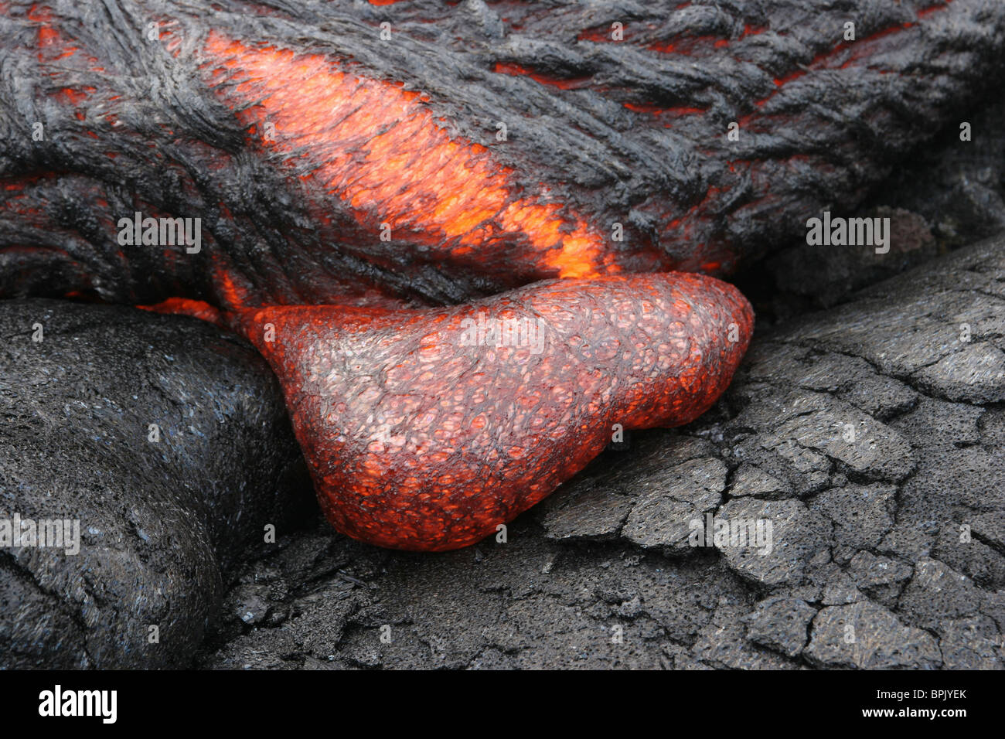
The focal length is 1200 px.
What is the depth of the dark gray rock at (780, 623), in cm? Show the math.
Endpoints: (743, 618), (805, 644)
Physical size: about 4.9 cm
Size in pixels = sqrt((805 - 743)^2 + (644 - 618)^2) = 67 px
Distance = focal length * physical size / size in pixels = 1200 * 4.9 / 67 = 87.8 cm
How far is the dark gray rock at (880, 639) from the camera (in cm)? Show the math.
Endpoints: (802, 654), (941, 654)
Physical size: about 9.9 cm
Size in pixels = 941 - 802 = 139 px
Distance = focal length * physical size / size in pixels = 1200 * 9.9 / 139 = 85.5 cm
